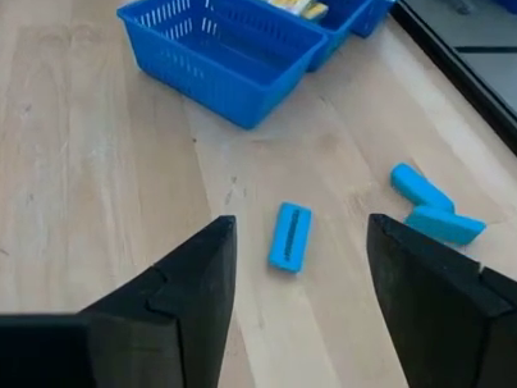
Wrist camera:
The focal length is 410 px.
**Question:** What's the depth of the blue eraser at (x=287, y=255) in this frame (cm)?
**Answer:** About 27.0 cm from the camera.

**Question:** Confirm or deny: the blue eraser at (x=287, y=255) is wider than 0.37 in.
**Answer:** Yes.

